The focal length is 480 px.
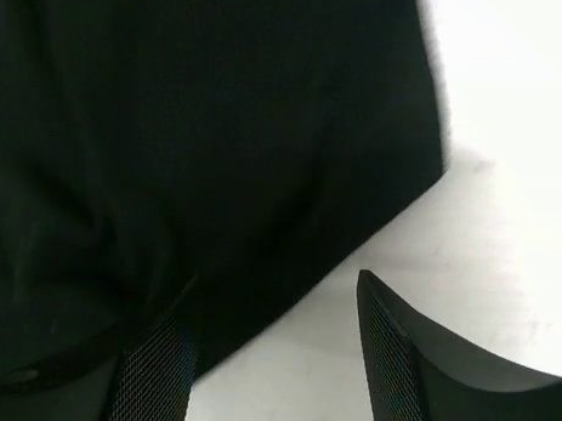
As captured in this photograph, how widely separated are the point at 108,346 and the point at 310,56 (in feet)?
0.321

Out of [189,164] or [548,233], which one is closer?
[548,233]

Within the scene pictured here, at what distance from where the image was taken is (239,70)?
0.154 metres

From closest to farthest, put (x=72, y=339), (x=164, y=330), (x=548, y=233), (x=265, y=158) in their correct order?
1. (x=164, y=330)
2. (x=548, y=233)
3. (x=265, y=158)
4. (x=72, y=339)

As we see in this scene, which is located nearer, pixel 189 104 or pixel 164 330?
pixel 164 330

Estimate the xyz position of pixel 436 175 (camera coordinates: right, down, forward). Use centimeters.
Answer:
(4.6, -1.0, 14.0)

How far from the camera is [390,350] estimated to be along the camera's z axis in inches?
3.72

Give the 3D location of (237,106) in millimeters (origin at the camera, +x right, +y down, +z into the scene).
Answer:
(-14, -34, 155)

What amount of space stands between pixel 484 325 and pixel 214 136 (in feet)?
0.342

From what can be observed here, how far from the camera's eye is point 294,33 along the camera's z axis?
0.473 feet

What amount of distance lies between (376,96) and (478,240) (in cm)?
5.2

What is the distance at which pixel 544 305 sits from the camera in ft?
0.443

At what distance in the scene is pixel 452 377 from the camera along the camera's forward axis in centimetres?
6.7

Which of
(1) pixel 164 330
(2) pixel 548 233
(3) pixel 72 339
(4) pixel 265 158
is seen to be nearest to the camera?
(1) pixel 164 330

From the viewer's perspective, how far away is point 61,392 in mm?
63

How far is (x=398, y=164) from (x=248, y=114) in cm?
5.0

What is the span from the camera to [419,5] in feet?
0.447

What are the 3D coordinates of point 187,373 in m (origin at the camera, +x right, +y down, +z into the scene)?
(-0.024, 0.042, 0.124)

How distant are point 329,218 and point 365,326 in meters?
0.038

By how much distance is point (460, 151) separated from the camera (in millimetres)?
138

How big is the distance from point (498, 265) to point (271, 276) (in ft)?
0.235

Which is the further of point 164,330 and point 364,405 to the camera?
point 364,405

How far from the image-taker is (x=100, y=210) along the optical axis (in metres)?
0.176
